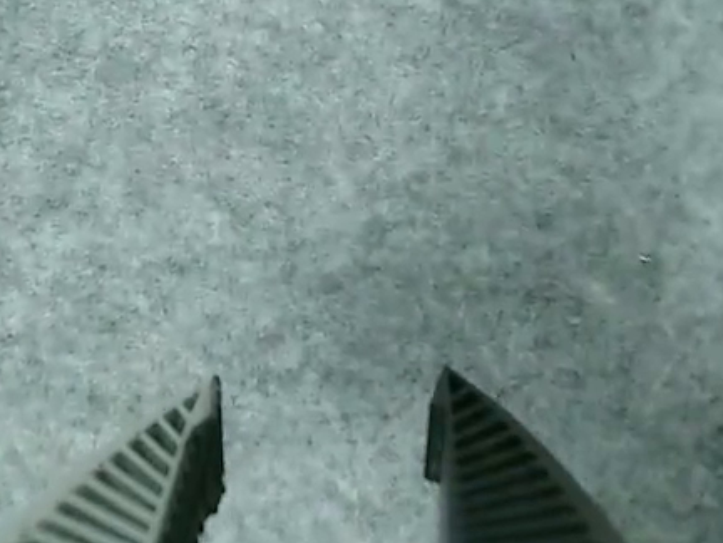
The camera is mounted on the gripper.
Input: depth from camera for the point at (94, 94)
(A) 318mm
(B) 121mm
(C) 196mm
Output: C
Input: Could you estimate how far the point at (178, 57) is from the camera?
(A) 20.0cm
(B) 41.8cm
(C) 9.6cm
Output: A
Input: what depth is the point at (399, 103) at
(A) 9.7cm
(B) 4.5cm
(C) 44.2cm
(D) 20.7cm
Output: D
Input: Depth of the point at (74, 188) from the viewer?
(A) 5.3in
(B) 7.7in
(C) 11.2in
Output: B
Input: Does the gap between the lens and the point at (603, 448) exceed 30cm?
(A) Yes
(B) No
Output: B
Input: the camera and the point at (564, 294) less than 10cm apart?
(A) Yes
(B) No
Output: B
